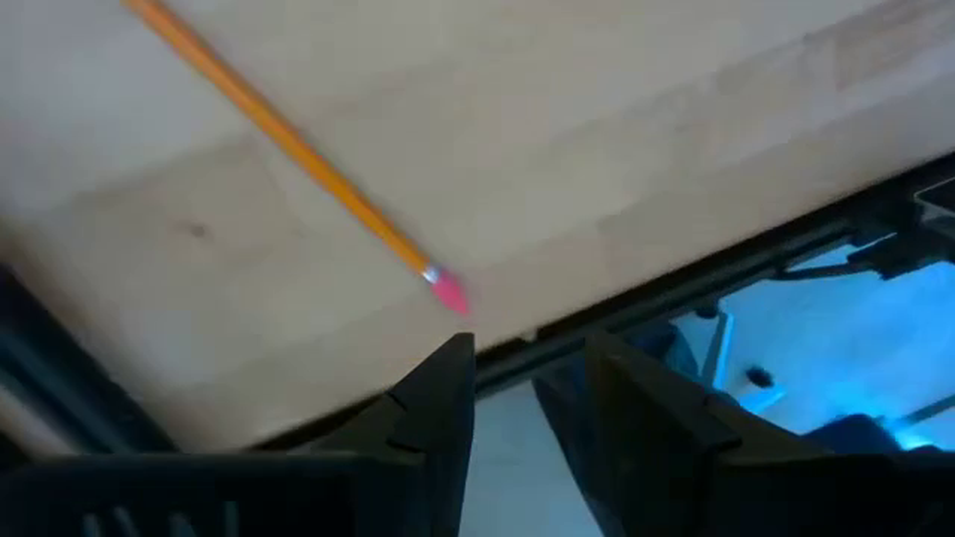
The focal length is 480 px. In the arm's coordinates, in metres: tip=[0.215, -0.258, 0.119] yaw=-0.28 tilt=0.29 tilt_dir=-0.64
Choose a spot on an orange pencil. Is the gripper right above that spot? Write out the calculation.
Orange pencil: at (366, 214)
Where the gripper would land: (432, 200)
Offset right in the picture ~ -0.029 m
Offset up in the picture ~ -0.003 m
Picture right, in the arm's axes = (cos(yaw), sin(yaw)) = (cos(-0.28), sin(-0.28)) = (0.961, -0.276)
Picture up, in the arm's axes = (-sin(yaw), cos(yaw)) = (0.276, 0.961)
Move = offset right * picture right + offset up * picture up = -0.029 * (0.961, -0.276) + (-0.003) * (0.276, 0.961) = (-0.029, 0.005) m
Goal = tip + move = (0.215, -0.258) + (-0.029, 0.005) = (0.186, -0.253) m
Distance to move = sqrt((-0.029)**2 + 0.005**2) = 0.029 m
Lined up (within 0.02 m)? 0.029 >= 0.02, so no
